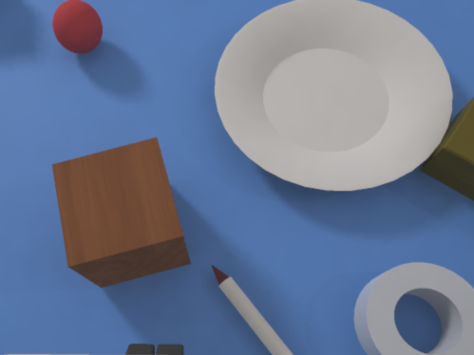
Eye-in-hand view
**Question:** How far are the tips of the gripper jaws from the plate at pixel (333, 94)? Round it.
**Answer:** 8 in

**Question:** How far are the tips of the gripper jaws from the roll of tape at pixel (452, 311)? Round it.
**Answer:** 6 in

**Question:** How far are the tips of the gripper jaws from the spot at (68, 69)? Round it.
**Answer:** 9 in

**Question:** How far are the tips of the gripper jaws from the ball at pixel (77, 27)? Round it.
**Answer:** 9 in

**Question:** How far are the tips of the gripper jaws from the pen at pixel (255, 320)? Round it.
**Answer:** 3 in

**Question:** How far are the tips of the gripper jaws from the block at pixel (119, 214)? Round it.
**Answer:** 3 in

